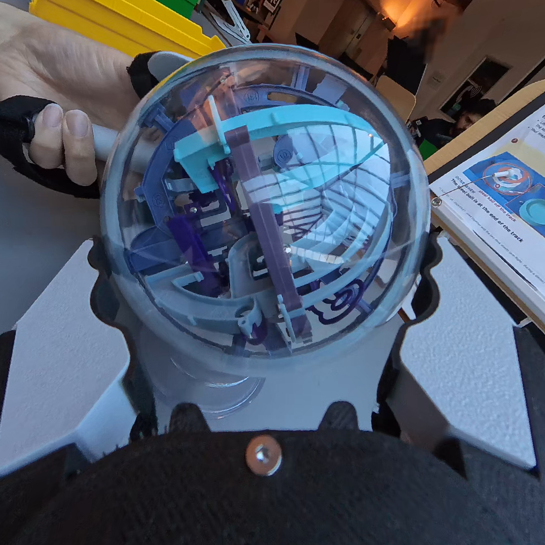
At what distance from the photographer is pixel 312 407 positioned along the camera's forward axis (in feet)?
0.87

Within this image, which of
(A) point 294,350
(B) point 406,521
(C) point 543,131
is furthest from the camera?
(C) point 543,131

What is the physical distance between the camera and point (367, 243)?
0.12m

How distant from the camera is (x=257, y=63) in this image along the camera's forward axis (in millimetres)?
115

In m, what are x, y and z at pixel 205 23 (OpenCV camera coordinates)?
(-0.211, -0.776, 0.865)

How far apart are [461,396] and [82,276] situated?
107 millimetres

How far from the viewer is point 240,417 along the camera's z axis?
0.742 ft

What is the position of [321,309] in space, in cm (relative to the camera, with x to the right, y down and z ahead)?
(1.9, 1.4, 12.2)

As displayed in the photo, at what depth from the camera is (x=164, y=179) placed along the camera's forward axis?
11.8 cm

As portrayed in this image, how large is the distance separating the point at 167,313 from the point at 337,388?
22.1 cm

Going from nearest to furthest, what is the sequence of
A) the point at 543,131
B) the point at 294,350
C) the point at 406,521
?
1. the point at 406,521
2. the point at 294,350
3. the point at 543,131

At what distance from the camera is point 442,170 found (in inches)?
16.82

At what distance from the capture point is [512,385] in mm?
68

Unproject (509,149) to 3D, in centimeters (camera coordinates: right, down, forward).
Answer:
(31.1, -16.4, 39.0)

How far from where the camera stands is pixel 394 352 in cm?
7.5

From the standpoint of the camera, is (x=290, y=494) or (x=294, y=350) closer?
(x=290, y=494)

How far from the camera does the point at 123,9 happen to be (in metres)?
0.49

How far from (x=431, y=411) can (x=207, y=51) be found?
2.402 ft

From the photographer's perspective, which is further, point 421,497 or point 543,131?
point 543,131

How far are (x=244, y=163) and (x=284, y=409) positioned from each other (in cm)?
20.5

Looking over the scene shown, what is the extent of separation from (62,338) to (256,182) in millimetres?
75

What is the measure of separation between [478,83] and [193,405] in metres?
5.49
